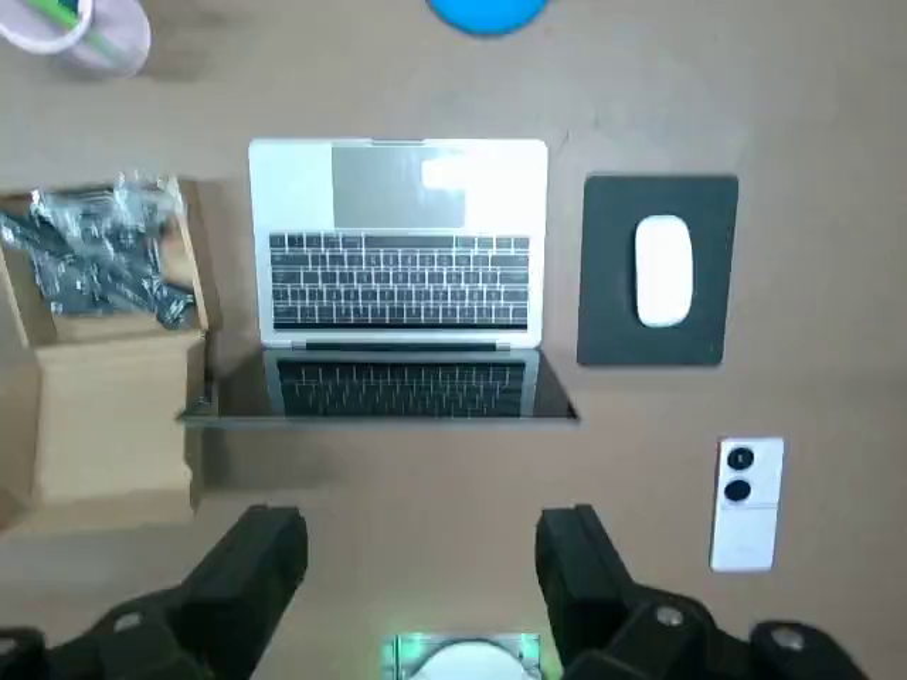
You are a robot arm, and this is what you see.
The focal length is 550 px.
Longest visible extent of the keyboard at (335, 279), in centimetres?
Roughly 27.2 centimetres

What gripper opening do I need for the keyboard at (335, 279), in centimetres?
Roughly 9.8 centimetres

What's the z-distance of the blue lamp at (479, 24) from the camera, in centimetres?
Roughly 53.0 centimetres

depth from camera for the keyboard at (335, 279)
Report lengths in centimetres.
Roughly 58.4 centimetres

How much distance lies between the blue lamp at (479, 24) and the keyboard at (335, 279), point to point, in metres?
Roughly 0.291 metres

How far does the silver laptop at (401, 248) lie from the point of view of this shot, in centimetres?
Roughly 57.8 centimetres

